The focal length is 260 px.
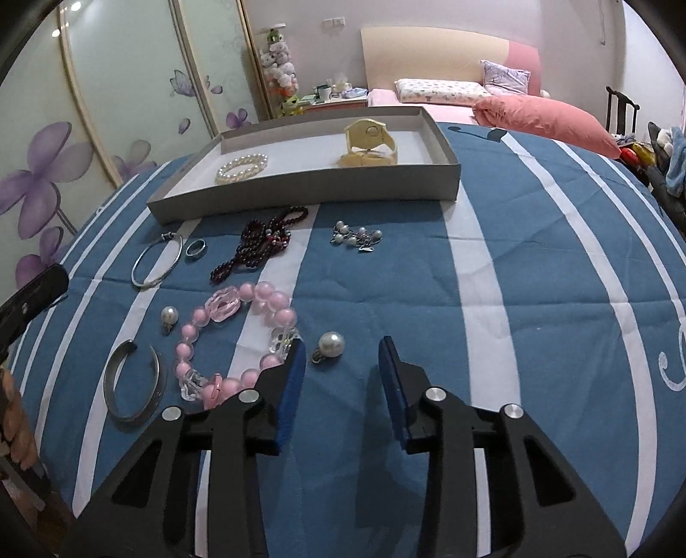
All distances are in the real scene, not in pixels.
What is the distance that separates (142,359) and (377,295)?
0.575 ft

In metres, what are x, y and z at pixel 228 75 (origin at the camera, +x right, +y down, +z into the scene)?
(-0.791, -1.406, 1.299)

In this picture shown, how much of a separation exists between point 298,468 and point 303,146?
0.354 m

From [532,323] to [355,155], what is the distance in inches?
8.27

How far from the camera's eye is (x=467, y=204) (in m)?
0.201

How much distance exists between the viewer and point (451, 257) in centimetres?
16.7

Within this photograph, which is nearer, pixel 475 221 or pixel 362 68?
pixel 475 221

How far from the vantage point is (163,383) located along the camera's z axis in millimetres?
133

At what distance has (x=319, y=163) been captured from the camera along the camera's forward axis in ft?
0.924

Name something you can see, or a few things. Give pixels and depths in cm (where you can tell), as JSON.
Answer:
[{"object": "silver cuff", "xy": [133, 384], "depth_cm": 13.3}, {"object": "thin silver bangle", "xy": [155, 260]}, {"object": "yellow watch", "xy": [370, 144], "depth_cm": 27.5}, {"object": "white pearl bracelet", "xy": [241, 168]}, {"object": "grey tray", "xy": [300, 189], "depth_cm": 21.4}, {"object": "ring", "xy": [196, 249]}]

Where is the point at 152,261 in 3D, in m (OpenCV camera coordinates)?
(-0.194, -0.018, 0.219)

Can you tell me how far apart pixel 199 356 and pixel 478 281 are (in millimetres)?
182

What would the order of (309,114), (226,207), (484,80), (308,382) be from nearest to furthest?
(308,382) → (226,207) → (309,114) → (484,80)

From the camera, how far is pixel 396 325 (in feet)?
0.465

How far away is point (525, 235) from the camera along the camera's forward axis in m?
0.171

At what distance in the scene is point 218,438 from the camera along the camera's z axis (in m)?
0.057

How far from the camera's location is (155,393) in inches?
5.00
